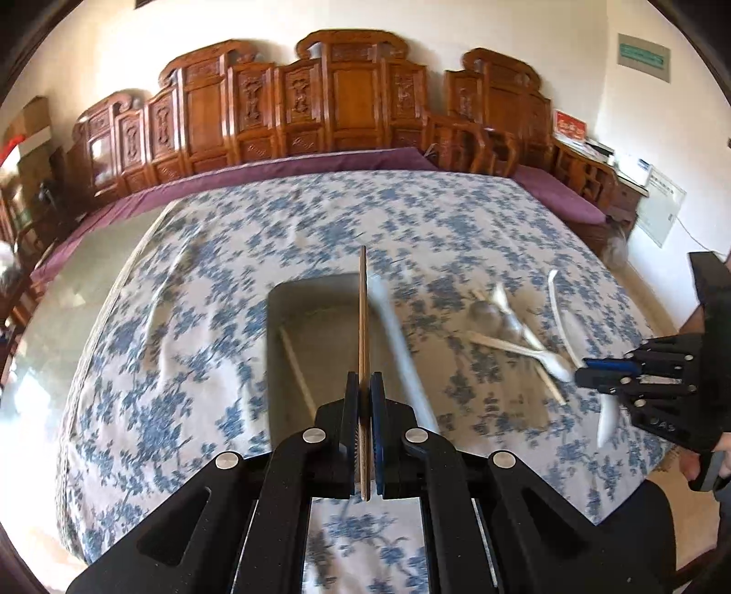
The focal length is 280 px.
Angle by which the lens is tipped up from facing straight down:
45 degrees
